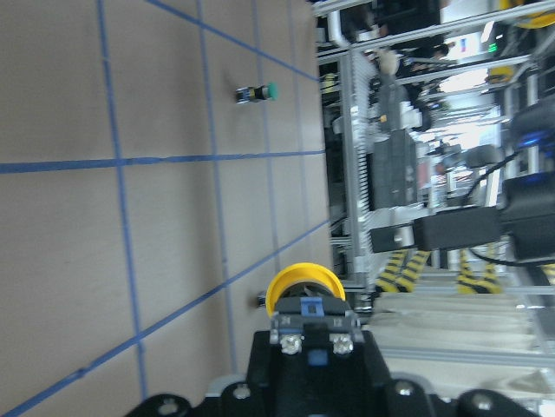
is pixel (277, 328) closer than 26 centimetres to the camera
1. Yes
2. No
1. Yes
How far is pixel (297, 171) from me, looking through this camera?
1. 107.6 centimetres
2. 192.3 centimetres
1. 107.6 centimetres
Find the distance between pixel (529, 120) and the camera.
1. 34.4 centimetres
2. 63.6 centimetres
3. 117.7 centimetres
1. 34.4 centimetres
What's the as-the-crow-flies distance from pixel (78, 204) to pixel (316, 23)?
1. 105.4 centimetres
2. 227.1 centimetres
1. 105.4 centimetres
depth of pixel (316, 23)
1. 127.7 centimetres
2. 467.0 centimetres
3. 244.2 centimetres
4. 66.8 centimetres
1. 127.7 centimetres
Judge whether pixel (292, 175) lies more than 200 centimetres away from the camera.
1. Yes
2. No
2. No
